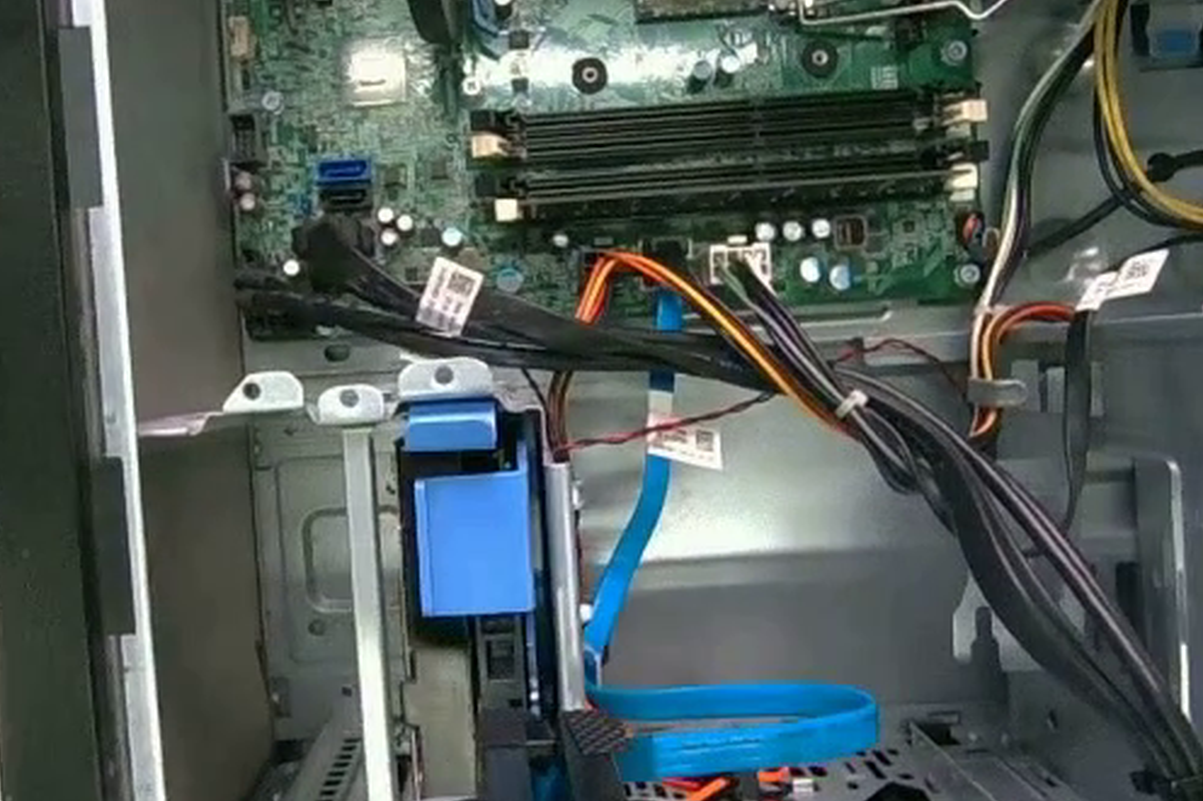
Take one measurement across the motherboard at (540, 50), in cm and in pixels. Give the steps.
Actual size ≈ 24.3 cm
Edges: (226, 50), (971, 50)
Size in pixels = 971 − 226 = 745 px
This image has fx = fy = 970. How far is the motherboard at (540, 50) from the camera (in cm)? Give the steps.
Distance = focal length × actual size / size in pixels = 970 × 24.3 / 745 = 31.6 cm
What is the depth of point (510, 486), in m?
0.180
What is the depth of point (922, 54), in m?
0.312
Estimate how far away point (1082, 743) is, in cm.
27.9
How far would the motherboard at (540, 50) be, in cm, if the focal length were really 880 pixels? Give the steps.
Distance = focal length × actual size / size in pixels = 880 × 24.3 / 745 = 28.7 cm
